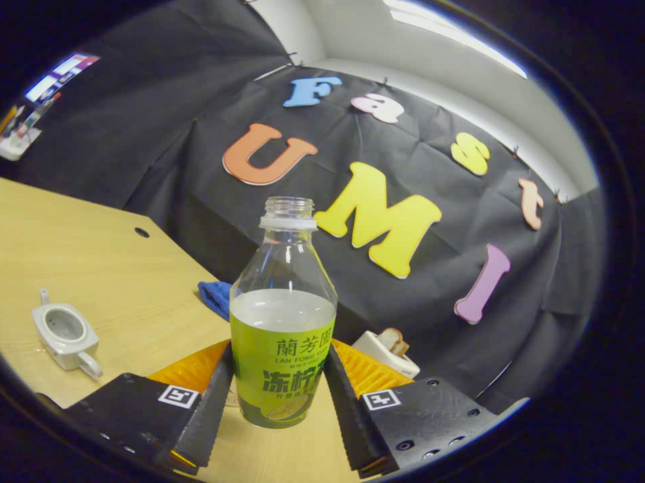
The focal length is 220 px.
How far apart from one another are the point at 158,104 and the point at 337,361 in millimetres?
1135

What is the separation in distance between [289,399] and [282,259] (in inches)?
3.98

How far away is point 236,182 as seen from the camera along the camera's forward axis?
0.747m

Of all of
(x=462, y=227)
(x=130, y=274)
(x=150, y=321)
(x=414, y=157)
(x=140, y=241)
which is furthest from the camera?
(x=414, y=157)

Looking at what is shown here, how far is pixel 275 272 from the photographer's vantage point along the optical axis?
4.18 inches

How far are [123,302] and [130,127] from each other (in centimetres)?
84.2

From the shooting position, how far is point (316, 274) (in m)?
0.114

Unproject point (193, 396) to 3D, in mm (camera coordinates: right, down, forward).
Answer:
(-47, 71, 53)

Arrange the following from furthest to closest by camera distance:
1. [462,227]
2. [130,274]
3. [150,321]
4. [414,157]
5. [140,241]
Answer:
[414,157]
[462,227]
[140,241]
[130,274]
[150,321]

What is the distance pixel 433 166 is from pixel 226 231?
0.859m

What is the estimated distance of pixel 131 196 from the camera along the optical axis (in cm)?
76.8

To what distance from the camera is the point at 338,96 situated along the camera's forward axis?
35.69 inches

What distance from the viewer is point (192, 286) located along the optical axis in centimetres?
49.3

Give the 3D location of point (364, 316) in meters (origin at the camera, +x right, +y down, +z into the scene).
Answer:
(0.135, 0.255, 0.618)

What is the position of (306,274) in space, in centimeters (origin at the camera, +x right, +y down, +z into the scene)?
(-0.8, 1.9, 11.0)

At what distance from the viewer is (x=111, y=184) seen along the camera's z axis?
1.936 ft

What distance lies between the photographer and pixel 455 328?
583 millimetres

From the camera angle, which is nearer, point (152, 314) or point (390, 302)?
point (152, 314)

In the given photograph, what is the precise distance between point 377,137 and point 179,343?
100.1 cm

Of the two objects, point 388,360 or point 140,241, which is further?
point 140,241

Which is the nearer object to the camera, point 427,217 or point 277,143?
point 427,217

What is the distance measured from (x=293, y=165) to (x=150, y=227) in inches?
25.48

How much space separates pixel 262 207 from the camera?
71.8 cm
